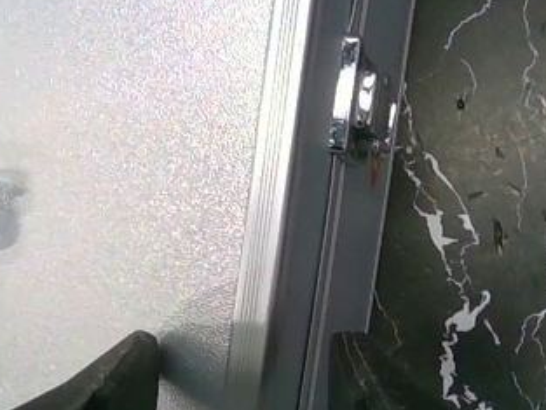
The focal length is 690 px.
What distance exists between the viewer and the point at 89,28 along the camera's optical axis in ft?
0.510

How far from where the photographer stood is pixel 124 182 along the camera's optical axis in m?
0.153

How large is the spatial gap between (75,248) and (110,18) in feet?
0.169

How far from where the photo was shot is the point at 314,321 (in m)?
0.167

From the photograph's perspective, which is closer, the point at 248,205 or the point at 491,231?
the point at 248,205

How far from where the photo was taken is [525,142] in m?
0.281

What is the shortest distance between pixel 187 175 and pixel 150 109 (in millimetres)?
17

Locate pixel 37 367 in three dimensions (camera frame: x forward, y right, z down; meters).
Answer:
(0.158, -0.055, 0.038)

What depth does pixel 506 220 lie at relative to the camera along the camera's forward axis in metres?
0.281

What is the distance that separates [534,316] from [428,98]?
0.101m

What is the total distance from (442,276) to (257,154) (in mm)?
166

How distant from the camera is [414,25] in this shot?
0.295m

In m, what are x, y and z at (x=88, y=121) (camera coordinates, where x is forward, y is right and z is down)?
(0.155, -0.041, -0.018)

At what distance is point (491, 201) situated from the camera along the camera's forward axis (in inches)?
11.16

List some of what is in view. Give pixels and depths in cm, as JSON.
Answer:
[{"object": "latch", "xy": [353, 121], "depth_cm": 16.4}]

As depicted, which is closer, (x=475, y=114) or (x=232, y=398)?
(x=232, y=398)

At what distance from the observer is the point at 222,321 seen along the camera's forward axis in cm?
14.6
